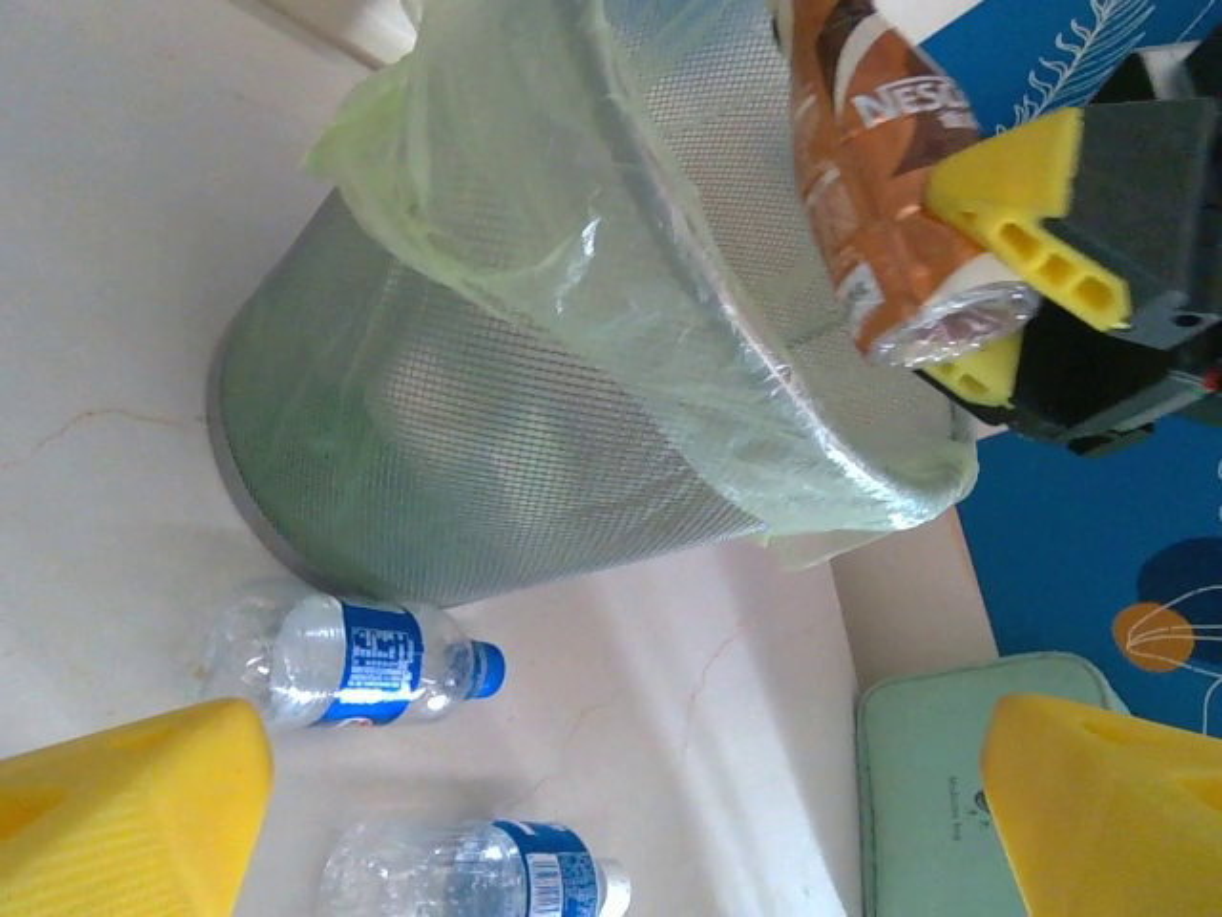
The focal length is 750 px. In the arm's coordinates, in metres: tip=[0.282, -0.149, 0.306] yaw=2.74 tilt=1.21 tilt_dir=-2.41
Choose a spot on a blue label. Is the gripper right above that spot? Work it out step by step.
Blue label: at (379, 686)
Spot straight below the gripper: (6, 863)
Offset right in the picture ≈ 0.098 m
Offset up in the picture ≈ 0.070 m
Picture right, in the arm's axes = (cos(yaw), sin(yaw)) = (cos(2.74), sin(2.74)) = (-0.920, 0.391)
Picture up, in the arm's axes = (-sin(yaw), cos(yaw)) = (-0.391, -0.920)
Move = offset right * picture right + offset up * picture up = 0.098 * (-0.920, 0.391) + 0.070 * (-0.391, -0.920) = (-0.118, -0.026) m
New position = tip + move = (0.282, -0.149) + (-0.118, -0.026) = (0.164, -0.175) m
Length of the move = sqrt((-0.118)^2 + (-0.026)^2) = 0.121 m
Lined up (within 0.02 m)? 0.121 >= 0.02, so no
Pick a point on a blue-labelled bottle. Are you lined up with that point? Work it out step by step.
Blue-labelled bottle: at (312, 658)
Spot straight below the gripper: (6, 863)
Offset right in the picture ≈ 0.064 m
Offset up in the picture ≈ 0.074 m
Picture right, in the arm's axes = (cos(yaw), sin(yaw)) = (cos(2.74), sin(2.74)) = (-0.920, 0.391)
Picture up, in the arm's axes = (-sin(yaw), cos(yaw)) = (-0.391, -0.920)
Move = offset right * picture right + offset up * picture up = 0.064 * (-0.920, 0.391) + 0.074 * (-0.391, -0.920) = (-0.088, -0.043) m
New position = tip + move = (0.282, -0.149) + (-0.088, -0.043) = (0.194, -0.192) m
Length of the move = sqrt((-0.088)^2 + (-0.043)^2) = 0.098 m
Lined up (within 0.02 m)? 0.098 >= 0.02, so no
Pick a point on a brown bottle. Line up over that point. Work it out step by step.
Brown bottle: at (927, 297)
Spot straight below the gripper: (6, 863)
Offset right in the picture ≈ 0.099 m
Offset up in the picture ≈ 0.129 m
Picture right, in the arm's axes = (cos(yaw), sin(yaw)) = (cos(2.74), sin(2.74)) = (-0.920, 0.391)
Picture up, in the arm's axes = (-sin(yaw), cos(yaw)) = (-0.391, -0.920)
Move = offset right * picture right + offset up * picture up = 0.099 * (-0.920, 0.391) + 0.129 * (-0.391, -0.920) = (-0.142, -0.080) m
New position = tip + move = (0.282, -0.149) + (-0.142, -0.080) = (0.140, -0.229) m
Length of the move = sqrt((-0.142)^2 + (-0.080)^2) = 0.163 m
Lined up before moving (within 0.02 m)? 0.163 >= 0.02, so no
